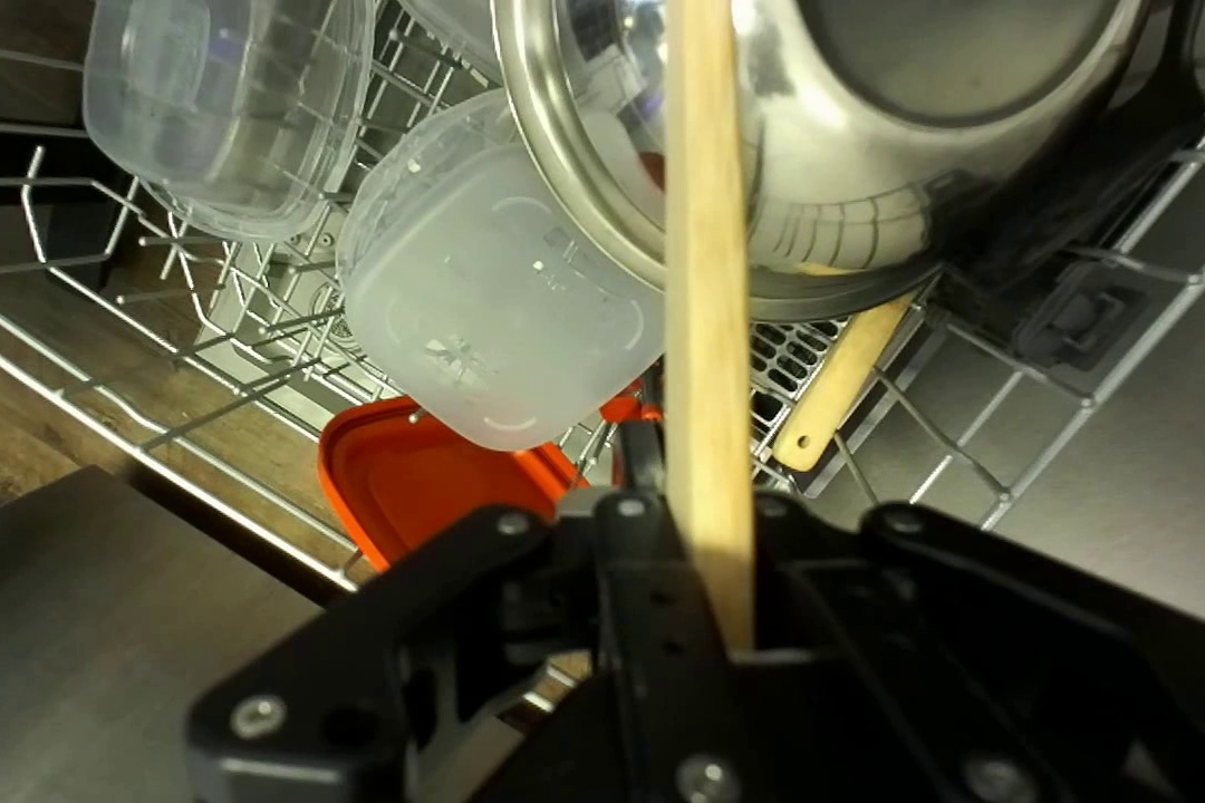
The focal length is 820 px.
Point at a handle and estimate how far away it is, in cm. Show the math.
Position in the image: (709, 316)
Endpoints: (666, 325), (747, 324)
Span in pixels = √((747 − 666)² + (325 − 324)²) = 81 px
Real span ≈ 1.3 cm
Distance = focal length × real span ÷ span in pixels = 820 × 1.3 ÷ 81 = 13.2 cm
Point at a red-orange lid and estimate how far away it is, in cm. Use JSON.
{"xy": [411, 477], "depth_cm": 45.4}
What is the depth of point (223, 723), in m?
0.084
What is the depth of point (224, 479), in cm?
121.3
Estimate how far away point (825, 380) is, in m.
0.458
